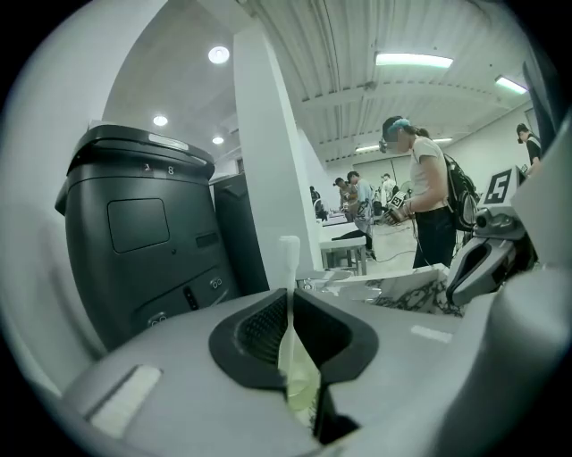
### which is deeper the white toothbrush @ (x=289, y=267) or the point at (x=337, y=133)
point at (x=337, y=133)

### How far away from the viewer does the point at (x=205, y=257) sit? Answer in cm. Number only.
40.8

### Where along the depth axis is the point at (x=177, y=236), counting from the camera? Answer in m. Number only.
0.324

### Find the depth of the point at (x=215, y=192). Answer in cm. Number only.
74.4

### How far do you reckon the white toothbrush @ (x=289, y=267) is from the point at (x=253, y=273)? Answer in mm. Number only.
689

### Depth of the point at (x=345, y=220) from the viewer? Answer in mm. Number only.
2294

